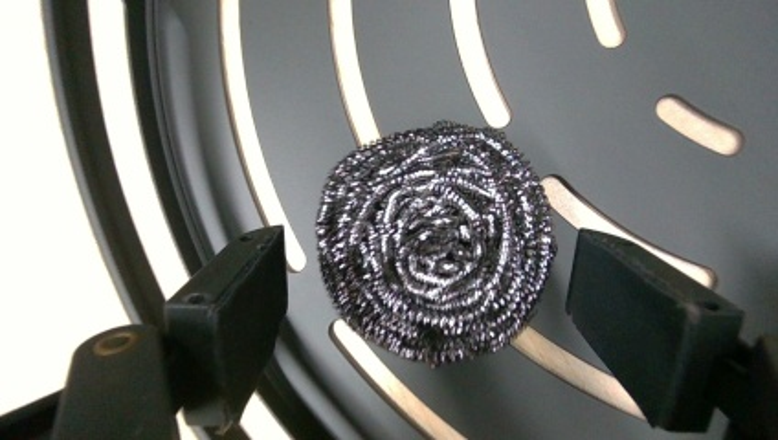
the round steel-wool scourer at x=435, y=237 span across: 2.2 inches
